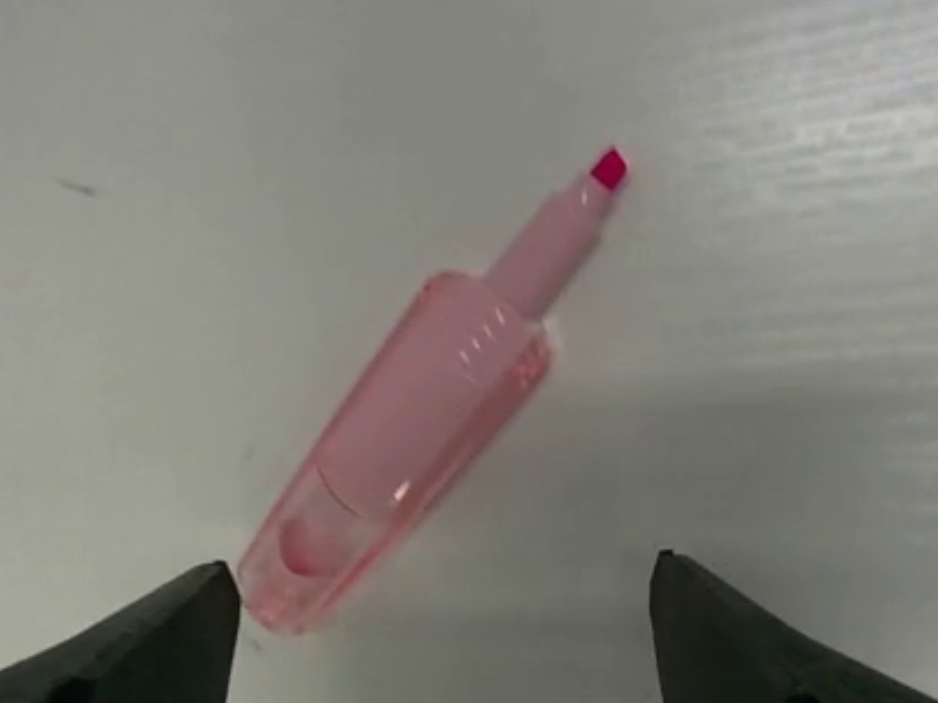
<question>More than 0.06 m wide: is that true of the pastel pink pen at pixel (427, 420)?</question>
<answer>No</answer>
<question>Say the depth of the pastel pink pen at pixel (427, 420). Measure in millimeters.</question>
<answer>171 mm</answer>
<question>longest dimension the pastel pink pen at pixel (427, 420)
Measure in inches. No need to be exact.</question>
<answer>5 in</answer>
